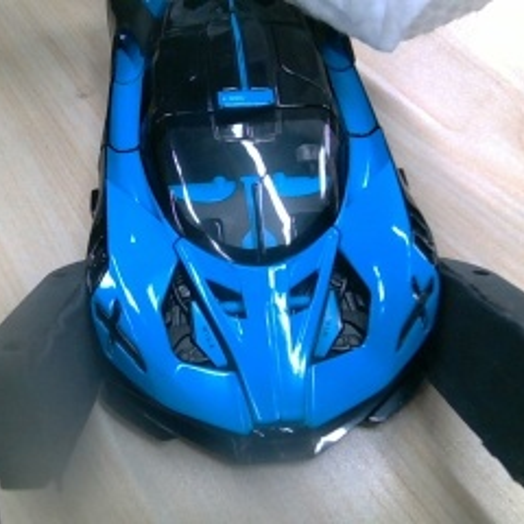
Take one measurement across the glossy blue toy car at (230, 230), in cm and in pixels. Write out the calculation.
Real size ≈ 5.9 cm
Endpoints: (92, 230), (426, 230)
Apparent size = 426 - 92 = 334 px
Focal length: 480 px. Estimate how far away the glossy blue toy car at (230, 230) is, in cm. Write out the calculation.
Distance from the camera = focal length × real size / apparent size = 480 × 5.9 / 334 = 8.5 cm
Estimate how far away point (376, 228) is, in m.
0.091
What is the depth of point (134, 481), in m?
0.092
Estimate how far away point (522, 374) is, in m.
0.064
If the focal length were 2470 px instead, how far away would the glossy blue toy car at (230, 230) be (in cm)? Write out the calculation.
Distance from the camera = focal length × real size / apparent size = 2470 × 5.9 / 334 = 43.6 cm
